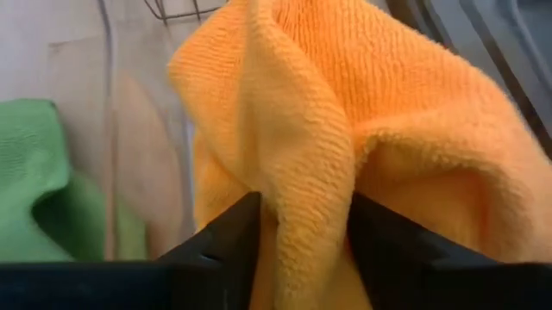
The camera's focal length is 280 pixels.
Operator: To aim at the orange towel at pixel (338,108), where should the TCP go, across and up or down? (Unit: cm)
Robot: 0.6 centimeters right and 4.2 centimeters up, then it's aligned.
Operator: Is the green towel at pixel (53,210) positioned to the left or right of the gripper in this frame?
Robot: Left, judging by the image.
Operator: Using the camera on my hand, how far up or down is the green towel at pixel (53,210) from where I point? (Unit: cm)
Robot: Estimate: 1.4 centimeters down.
